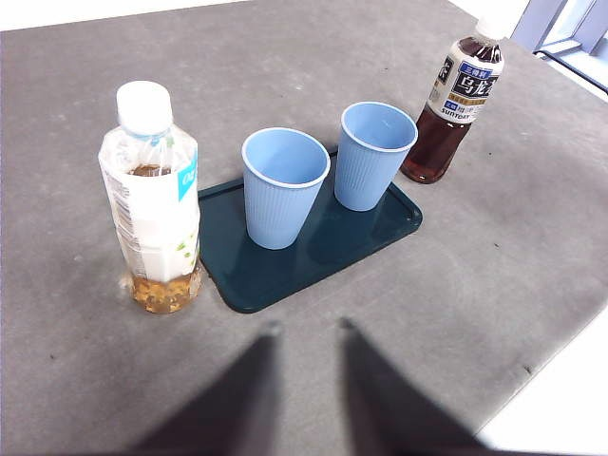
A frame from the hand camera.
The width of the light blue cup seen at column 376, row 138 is 71 millimeters.
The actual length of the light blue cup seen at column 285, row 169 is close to 122 millimeters.
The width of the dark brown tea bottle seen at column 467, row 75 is 58 millimeters.
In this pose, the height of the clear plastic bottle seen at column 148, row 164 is 215 millimeters.
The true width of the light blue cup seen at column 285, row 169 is 70 millimeters.
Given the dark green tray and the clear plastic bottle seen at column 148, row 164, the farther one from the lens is the dark green tray.
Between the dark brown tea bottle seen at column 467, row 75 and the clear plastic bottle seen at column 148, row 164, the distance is 342 millimeters.
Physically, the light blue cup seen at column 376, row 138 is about 120 millimeters in length.
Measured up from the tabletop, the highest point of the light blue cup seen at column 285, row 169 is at 113 millimeters.
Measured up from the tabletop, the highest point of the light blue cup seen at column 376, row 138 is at 109 millimeters.
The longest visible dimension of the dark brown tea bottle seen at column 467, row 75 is 206 millimeters.
